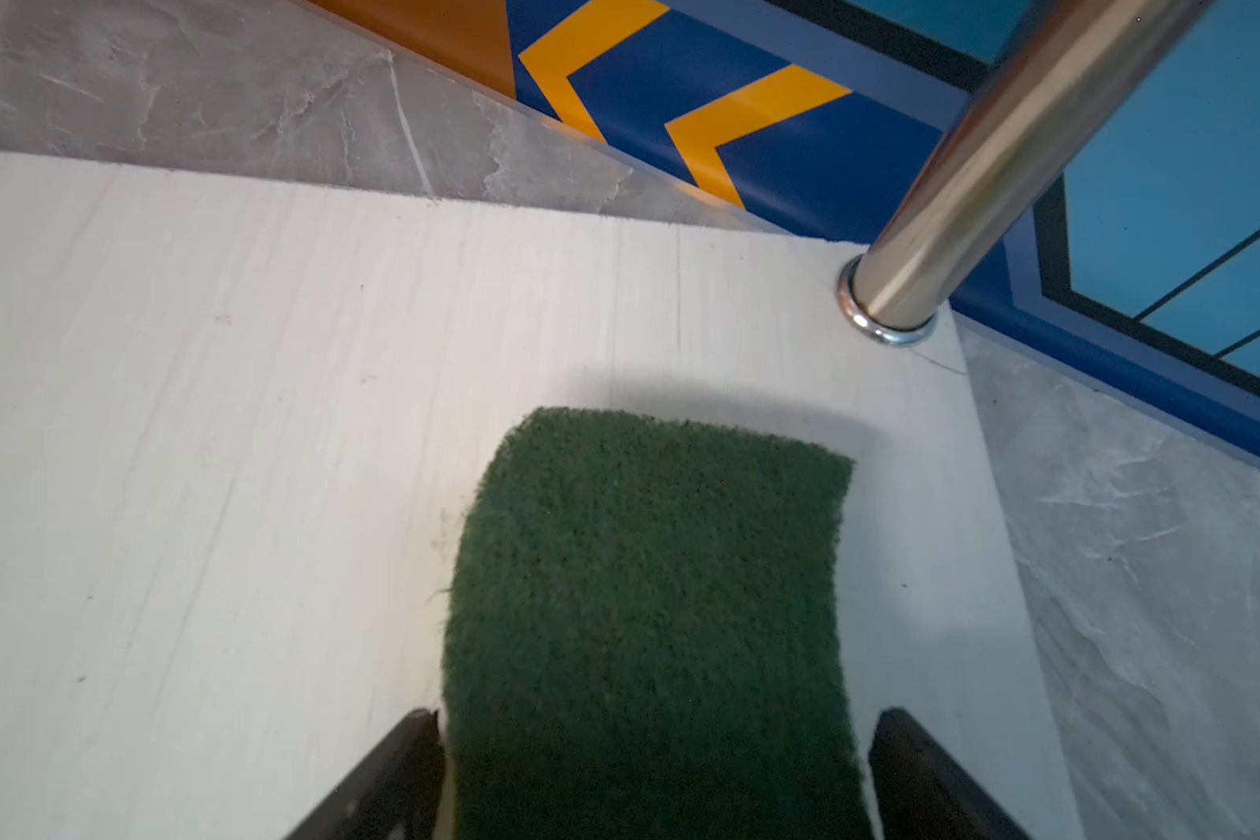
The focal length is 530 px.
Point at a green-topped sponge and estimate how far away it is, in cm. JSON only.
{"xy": [646, 565], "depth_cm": 9.3}
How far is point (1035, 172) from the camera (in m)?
0.110
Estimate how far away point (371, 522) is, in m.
0.116
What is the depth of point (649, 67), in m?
0.255
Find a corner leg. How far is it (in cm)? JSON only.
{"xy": [960, 160], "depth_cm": 11.7}
